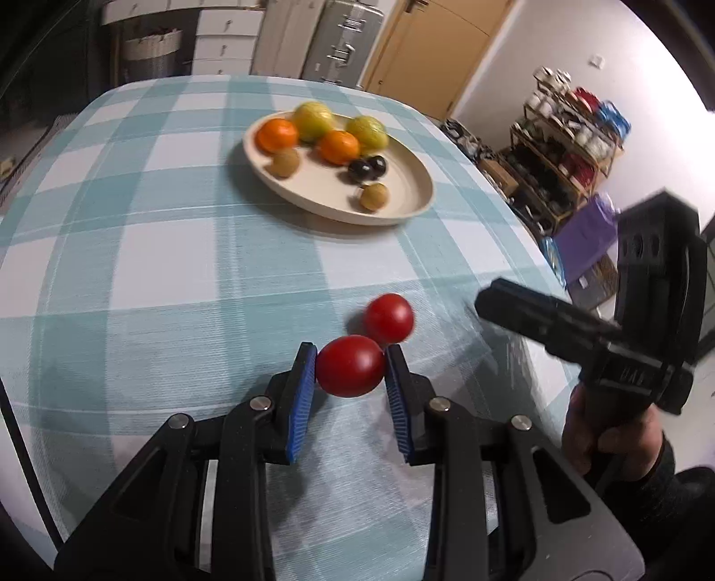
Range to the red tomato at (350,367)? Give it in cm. Maybe 11.4 centimeters.
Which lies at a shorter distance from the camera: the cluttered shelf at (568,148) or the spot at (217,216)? The spot at (217,216) is closer to the camera.
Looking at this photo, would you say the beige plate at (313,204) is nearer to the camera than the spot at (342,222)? Yes
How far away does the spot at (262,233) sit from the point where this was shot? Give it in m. It's 0.223 meters away.
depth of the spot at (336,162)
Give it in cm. 30.3 centimeters, roughly.
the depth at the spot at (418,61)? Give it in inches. Roughly 76.2 inches from the viewpoint.
